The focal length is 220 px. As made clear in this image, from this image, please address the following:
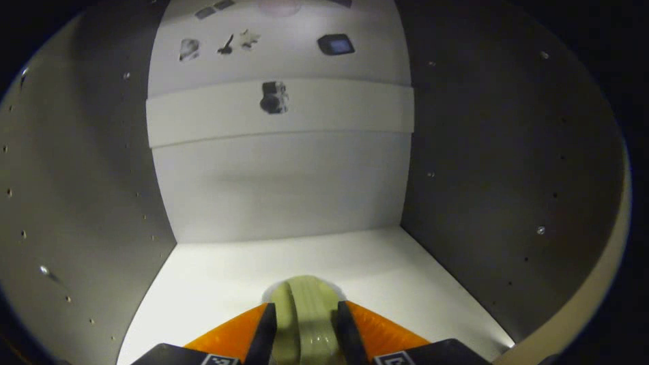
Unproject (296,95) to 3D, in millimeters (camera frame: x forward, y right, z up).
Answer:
(242, -31, 119)

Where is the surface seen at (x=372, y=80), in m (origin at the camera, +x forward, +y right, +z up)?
(0.255, 0.065, 0.152)

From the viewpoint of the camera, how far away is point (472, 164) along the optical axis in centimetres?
18.9

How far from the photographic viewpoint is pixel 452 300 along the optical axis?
0.596 ft

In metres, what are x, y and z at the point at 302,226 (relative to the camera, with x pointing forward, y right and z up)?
(0.305, -0.031, -0.072)

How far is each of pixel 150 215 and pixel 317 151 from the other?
0.230 meters

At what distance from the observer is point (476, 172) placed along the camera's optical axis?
0.185m

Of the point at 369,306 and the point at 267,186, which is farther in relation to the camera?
the point at 267,186

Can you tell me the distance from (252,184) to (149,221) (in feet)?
0.473

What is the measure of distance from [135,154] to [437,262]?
40.9 cm

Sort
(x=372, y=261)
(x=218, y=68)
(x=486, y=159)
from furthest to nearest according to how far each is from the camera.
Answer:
(x=372, y=261) > (x=218, y=68) > (x=486, y=159)

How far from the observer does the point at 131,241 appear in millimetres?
151

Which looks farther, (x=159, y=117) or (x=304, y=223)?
(x=304, y=223)

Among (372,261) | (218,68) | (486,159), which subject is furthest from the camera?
(372,261)

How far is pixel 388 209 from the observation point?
328mm

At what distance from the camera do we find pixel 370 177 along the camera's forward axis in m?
0.301

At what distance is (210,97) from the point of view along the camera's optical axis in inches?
8.53

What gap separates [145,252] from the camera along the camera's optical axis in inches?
6.81

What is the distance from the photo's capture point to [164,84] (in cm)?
19.2

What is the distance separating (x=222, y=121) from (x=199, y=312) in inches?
9.71

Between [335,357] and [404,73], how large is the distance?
35.0 centimetres

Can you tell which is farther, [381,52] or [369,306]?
[381,52]

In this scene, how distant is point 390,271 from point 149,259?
11.62 inches
